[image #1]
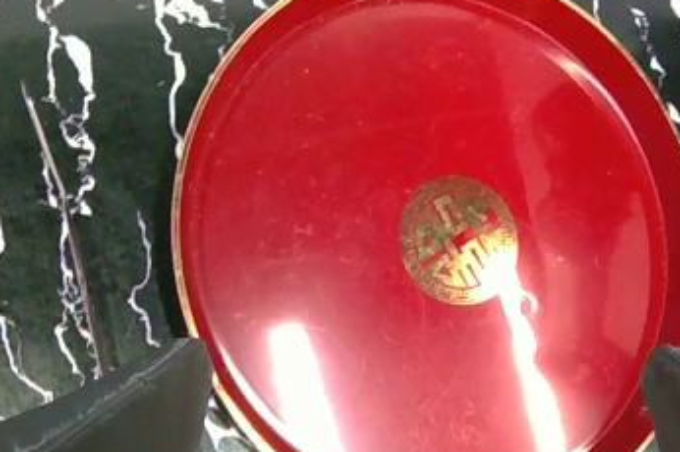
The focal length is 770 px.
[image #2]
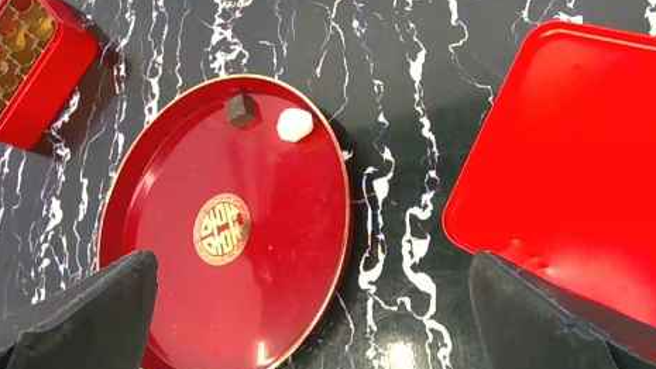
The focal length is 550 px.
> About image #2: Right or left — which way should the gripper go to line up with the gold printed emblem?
left
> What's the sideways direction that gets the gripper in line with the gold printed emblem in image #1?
right
